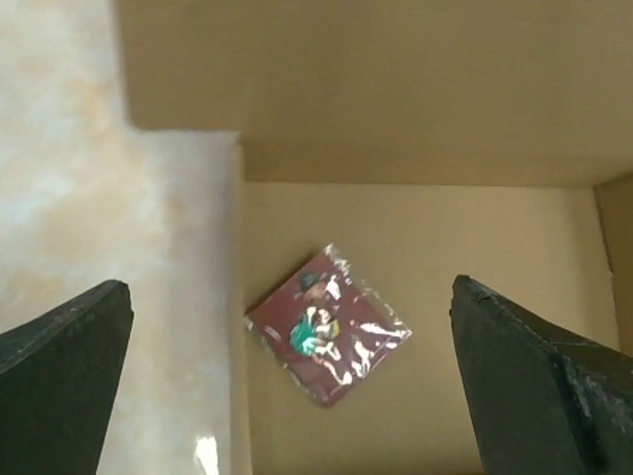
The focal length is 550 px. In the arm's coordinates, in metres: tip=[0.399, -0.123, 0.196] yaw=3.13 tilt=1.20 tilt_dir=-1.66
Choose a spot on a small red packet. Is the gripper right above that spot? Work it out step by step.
Small red packet: at (328, 328)
Spot straight below the gripper: (228, 351)
Error right in the picture ≈ 0.056 m
Error up in the picture ≈ 0.014 m
Picture right, in the arm's axes = (cos(yaw), sin(yaw)) = (cos(3.13), sin(3.13)) = (-1.000, 0.012)
Picture up, in the arm's axes = (-sin(yaw), cos(yaw)) = (-0.012, -1.000)
Move = error right × picture right + error up × picture up = 0.056 × (-1.000, 0.012) + 0.014 × (-0.012, -1.000) = (-0.056, -0.013) m
New position = tip + move = (0.399, -0.123) + (-0.056, -0.013) = (0.343, -0.136) m
Distance to move = √((-0.056)² + (-0.013)²) = 0.057 m
Lined up (within 0.02 m)? 0.057 ≥ 0.02, so no
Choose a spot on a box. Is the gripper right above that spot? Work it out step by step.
Box: at (461, 77)
Spot straight below the gripper: (228, 351)
Error right in the picture ≈ 0.082 m
Error up in the picture ≈ 0.104 m
Picture right, in the arm's axes = (cos(yaw), sin(yaw)) = (cos(3.13), sin(3.13)) = (-1.000, 0.012)
Picture up, in the arm's axes = (-sin(yaw), cos(yaw)) = (-0.012, -1.000)
Move = error right × picture right + error up × picture up = 0.082 × (-1.000, 0.012) + 0.104 × (-0.012, -1.000) = (-0.083, -0.103) m
New position = tip + move = (0.399, -0.123) + (-0.083, -0.103) = (0.316, -0.226) m
Distance to move = √((-0.083)² + (-0.103)²) = 0.132 m
Lined up (within 0.02 m)? 0.132 ≥ 0.02, so no
